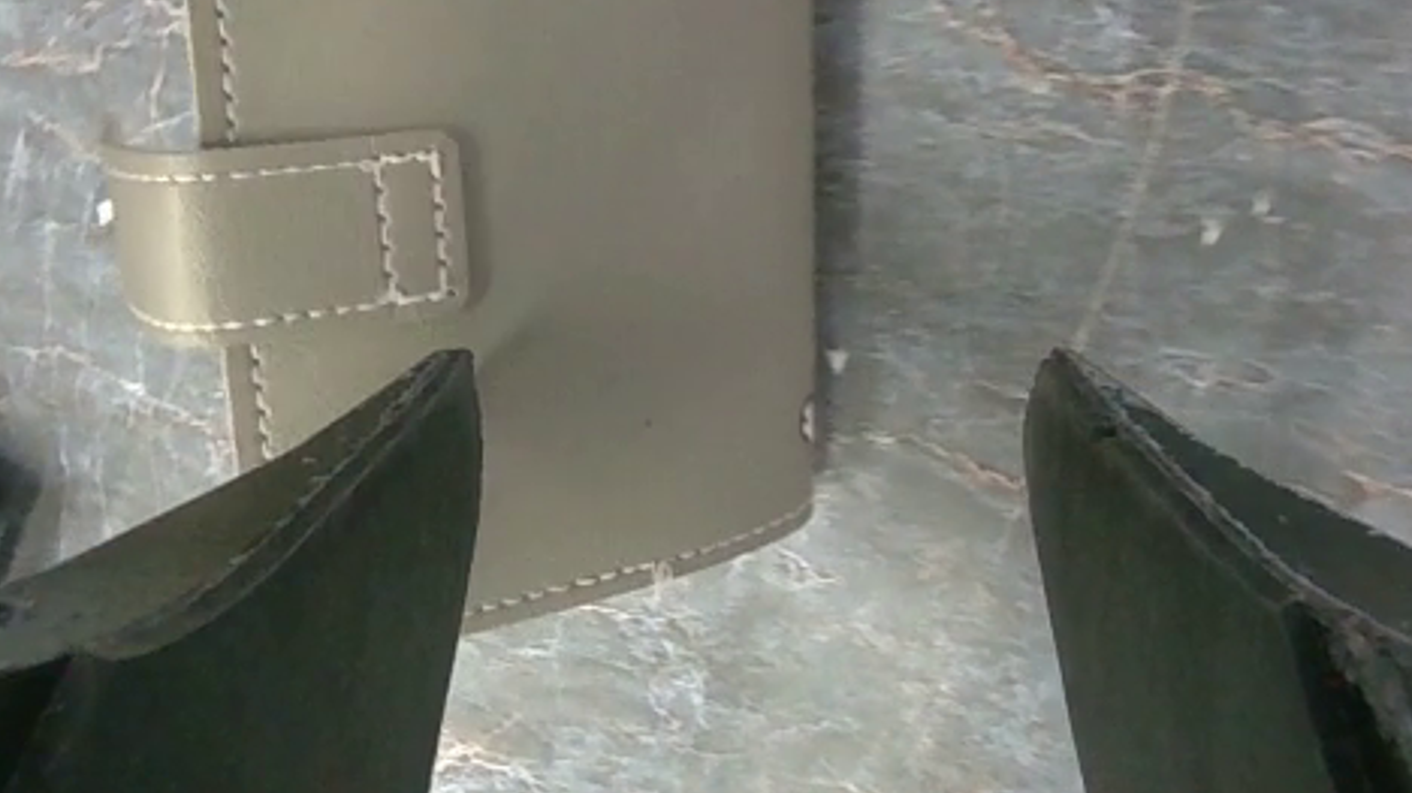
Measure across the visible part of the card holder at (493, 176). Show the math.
True size ≈ 8.9 cm
Opposite edges: (110, 183), (813, 183)
Apparent size = 813 - 110 = 703 px
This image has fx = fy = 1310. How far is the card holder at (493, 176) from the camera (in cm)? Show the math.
Distance from the camera = focal length * true size / apparent size = 1310 * 8.9 / 703 = 16.6 cm
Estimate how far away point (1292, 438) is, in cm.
18.4
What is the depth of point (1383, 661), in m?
0.065
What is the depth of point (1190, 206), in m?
0.182
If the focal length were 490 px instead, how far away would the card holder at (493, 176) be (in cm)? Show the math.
Distance from the camera = focal length * true size / apparent size = 490 * 8.9 / 703 = 6.2 cm
